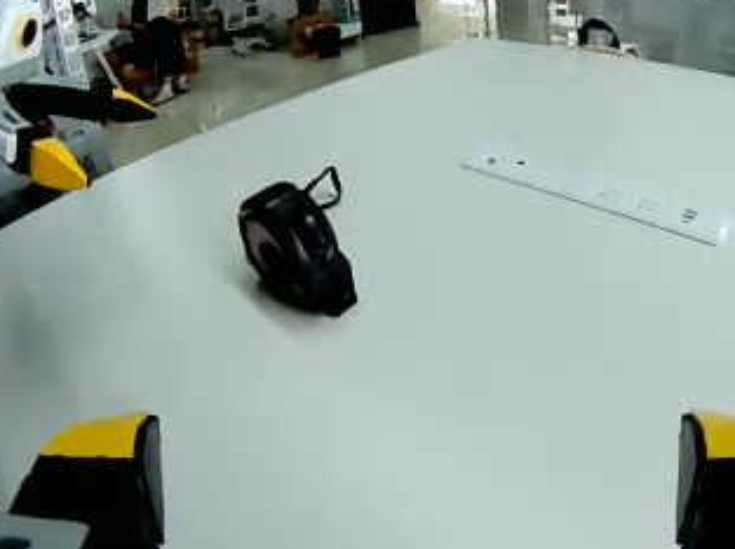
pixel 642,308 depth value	0.320 meters
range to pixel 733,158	0.463 meters
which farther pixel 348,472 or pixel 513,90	pixel 513,90
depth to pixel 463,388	0.300 meters
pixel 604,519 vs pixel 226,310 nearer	pixel 604,519
